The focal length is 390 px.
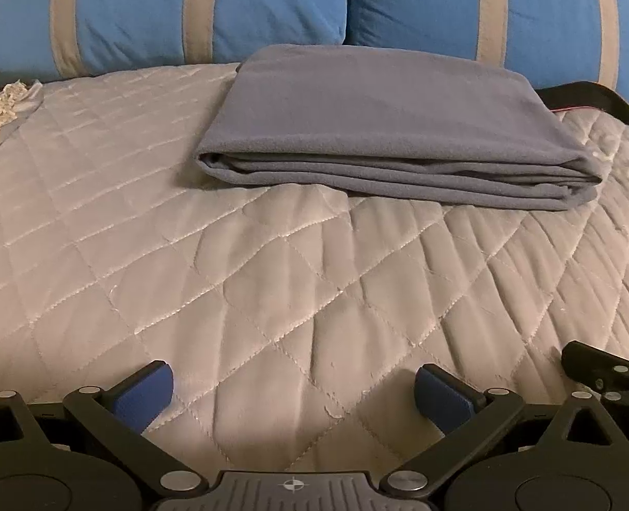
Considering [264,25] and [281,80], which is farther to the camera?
[264,25]

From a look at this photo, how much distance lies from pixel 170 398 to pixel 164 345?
1.24 inches

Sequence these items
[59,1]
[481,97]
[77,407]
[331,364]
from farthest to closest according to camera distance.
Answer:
[59,1] > [481,97] > [331,364] > [77,407]

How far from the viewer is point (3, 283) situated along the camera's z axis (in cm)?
18.4

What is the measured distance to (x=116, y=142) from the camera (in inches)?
12.39

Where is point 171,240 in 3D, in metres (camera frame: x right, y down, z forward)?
(-0.083, -0.009, 0.213)

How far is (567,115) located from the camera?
0.410 m

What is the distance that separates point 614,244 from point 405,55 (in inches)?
10.09

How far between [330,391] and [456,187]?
6.49 inches

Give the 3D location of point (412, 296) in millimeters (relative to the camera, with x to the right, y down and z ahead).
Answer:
(51, 21, 194)

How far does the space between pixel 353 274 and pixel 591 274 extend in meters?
0.169

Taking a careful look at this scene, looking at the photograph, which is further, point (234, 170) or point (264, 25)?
point (264, 25)

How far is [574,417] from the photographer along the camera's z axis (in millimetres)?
75

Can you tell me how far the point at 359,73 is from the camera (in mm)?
307

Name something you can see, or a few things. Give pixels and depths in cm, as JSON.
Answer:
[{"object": "quilted grey bedspread", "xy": [243, 292], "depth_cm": 18.6}]

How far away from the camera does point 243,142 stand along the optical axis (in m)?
0.230

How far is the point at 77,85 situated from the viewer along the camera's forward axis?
431mm

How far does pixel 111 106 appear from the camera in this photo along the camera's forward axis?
1.234 feet
